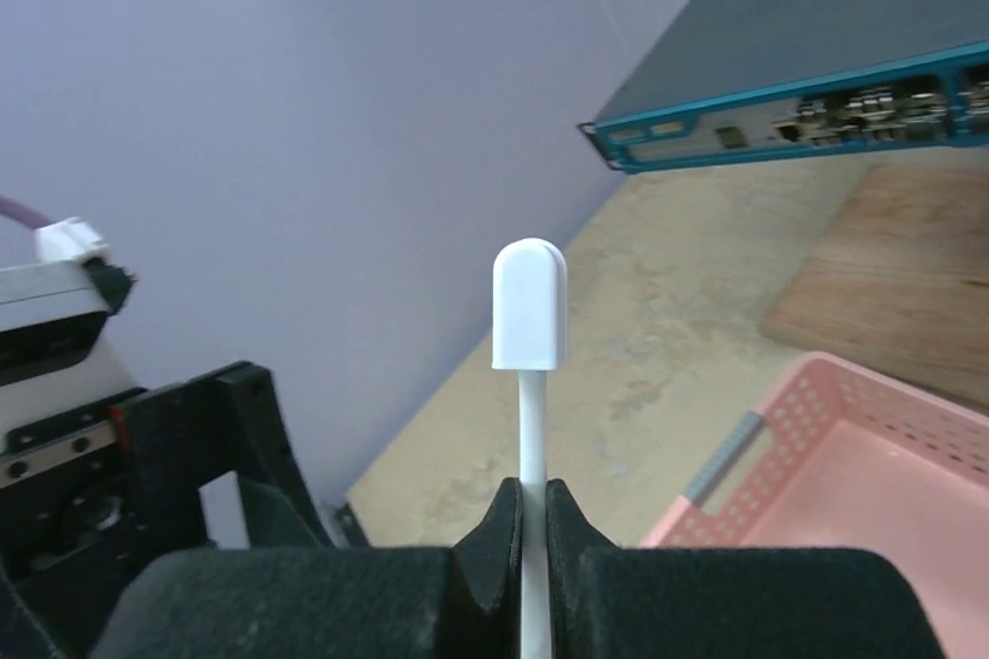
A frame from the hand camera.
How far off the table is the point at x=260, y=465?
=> Its height is 0.332 m.
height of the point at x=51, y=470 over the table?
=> Its height is 0.395 m.
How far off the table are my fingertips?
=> I'd estimate 0.349 m.
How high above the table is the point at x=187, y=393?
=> Its height is 0.372 m.
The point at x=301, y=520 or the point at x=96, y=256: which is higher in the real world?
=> It's the point at x=96, y=256.
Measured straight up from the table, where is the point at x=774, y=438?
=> It's 0.054 m up.
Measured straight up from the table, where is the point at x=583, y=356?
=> Its height is 0.000 m.
